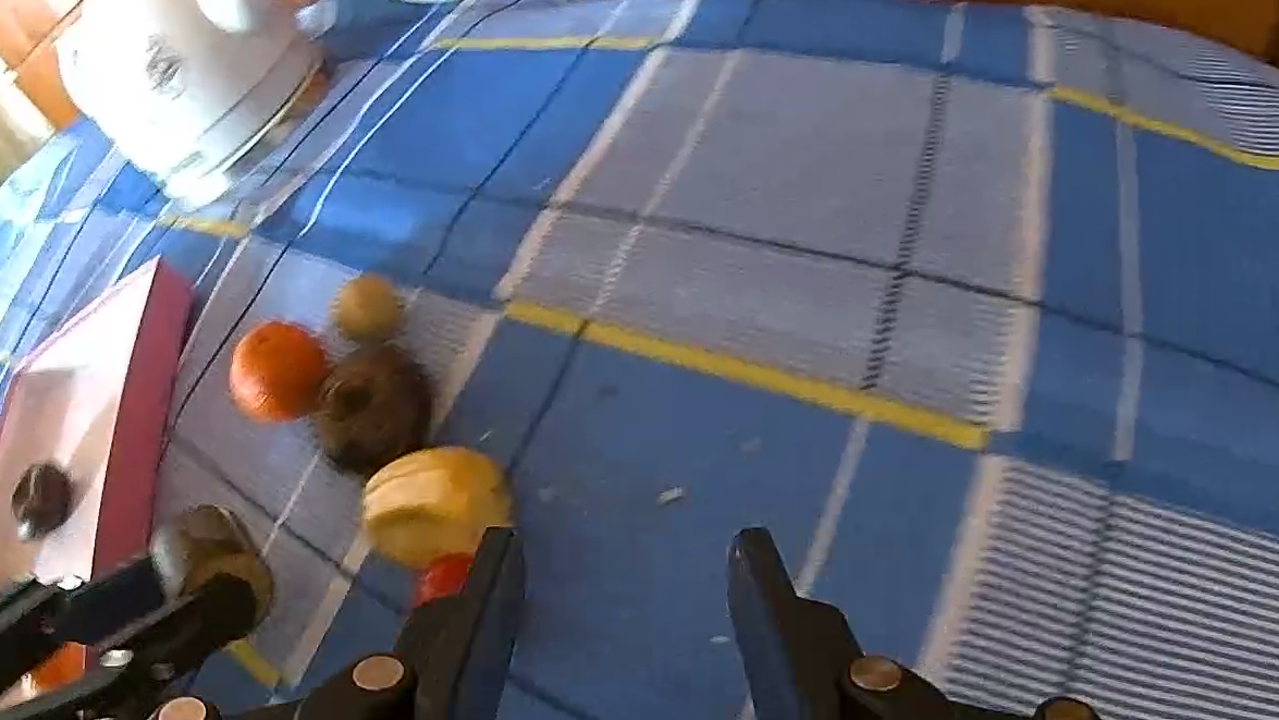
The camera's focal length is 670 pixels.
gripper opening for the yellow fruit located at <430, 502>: 0.030 metres.
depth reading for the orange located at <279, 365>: 0.216 metres.
